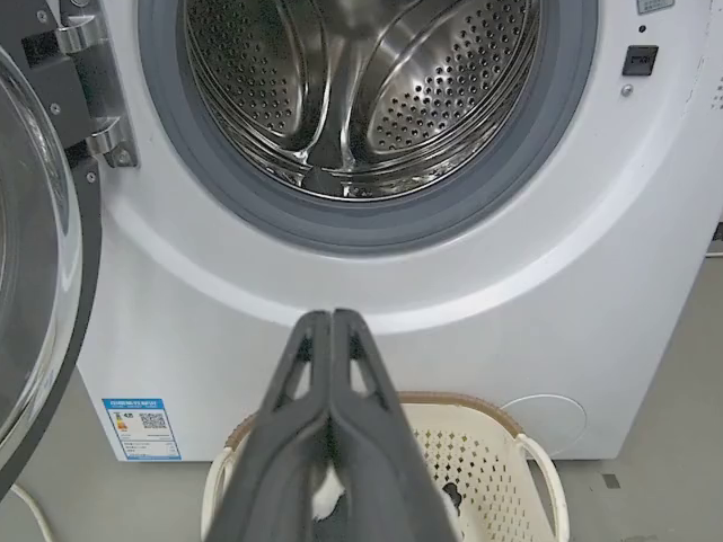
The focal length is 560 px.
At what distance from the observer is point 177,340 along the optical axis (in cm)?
53.6

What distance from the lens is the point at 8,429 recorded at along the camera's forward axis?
27.9 cm

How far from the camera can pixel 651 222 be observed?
1.529 ft

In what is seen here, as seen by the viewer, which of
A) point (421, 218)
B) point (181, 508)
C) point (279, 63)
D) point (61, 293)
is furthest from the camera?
point (279, 63)

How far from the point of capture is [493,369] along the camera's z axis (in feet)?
1.829

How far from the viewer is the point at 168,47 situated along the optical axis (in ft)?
1.335

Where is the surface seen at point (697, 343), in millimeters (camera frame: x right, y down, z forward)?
(523, 113, 861)

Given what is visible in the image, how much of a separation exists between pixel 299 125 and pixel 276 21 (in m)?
0.140

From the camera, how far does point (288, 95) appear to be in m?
0.775

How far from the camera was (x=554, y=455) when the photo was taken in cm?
64.0

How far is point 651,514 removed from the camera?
621 millimetres

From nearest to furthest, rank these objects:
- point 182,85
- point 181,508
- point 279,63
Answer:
point 182,85, point 181,508, point 279,63

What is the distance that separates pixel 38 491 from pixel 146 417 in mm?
196

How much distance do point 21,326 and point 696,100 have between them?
48.3 centimetres

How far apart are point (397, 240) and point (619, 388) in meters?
0.292

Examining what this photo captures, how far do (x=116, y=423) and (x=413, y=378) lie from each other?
0.336 m

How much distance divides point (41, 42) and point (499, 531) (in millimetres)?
569

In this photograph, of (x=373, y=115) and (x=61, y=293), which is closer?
(x=61, y=293)

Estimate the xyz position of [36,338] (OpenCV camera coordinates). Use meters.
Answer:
(-0.185, 0.039, 0.305)

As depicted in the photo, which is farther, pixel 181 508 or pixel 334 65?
pixel 334 65

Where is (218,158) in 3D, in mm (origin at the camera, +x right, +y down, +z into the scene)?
(-119, -93, 457)

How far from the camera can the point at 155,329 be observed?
1.731ft
